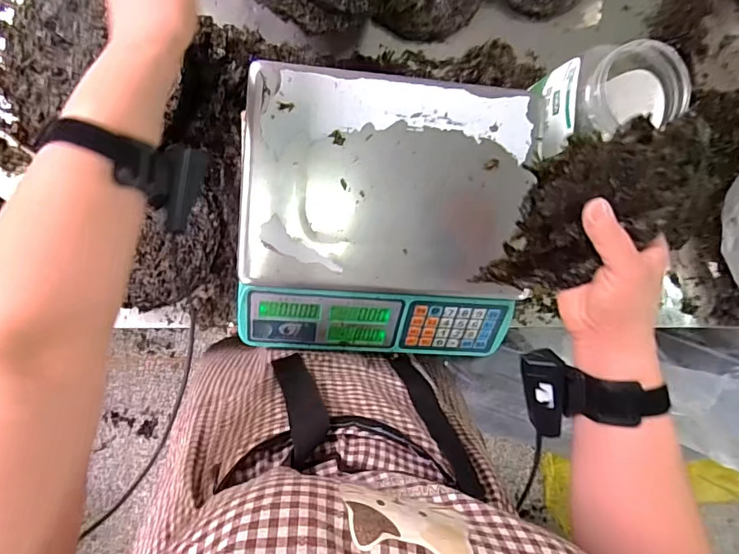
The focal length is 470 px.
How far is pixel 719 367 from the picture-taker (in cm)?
81.7

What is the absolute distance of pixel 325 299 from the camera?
54.1cm

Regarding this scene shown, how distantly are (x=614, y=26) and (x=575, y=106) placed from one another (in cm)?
29.5

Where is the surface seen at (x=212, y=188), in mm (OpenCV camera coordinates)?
(-213, -119, 625)

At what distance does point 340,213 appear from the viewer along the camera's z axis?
0.501 meters

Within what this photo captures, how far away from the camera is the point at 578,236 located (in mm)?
388

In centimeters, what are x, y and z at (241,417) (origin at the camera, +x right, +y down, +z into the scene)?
(-12.4, 13.4, 44.7)

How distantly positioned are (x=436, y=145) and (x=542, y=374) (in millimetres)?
263

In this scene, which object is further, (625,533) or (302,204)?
(302,204)

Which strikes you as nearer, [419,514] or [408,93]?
[419,514]

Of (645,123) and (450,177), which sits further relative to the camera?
(450,177)

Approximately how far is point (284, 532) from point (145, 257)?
50.0 centimetres

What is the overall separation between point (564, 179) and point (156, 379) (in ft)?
3.888

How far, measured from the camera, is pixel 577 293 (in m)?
0.404

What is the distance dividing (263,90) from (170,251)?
0.263 m

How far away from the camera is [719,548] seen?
1.636 meters

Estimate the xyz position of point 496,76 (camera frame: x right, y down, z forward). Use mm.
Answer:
(185, -296, 709)

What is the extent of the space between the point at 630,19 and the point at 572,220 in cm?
56.6

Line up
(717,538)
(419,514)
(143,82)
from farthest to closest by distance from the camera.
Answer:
(717,538) → (143,82) → (419,514)

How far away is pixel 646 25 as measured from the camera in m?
0.754

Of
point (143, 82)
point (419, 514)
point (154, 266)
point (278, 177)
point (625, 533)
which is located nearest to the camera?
point (419, 514)

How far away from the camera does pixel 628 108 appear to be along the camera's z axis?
61.3 centimetres

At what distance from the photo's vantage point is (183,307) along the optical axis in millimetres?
657
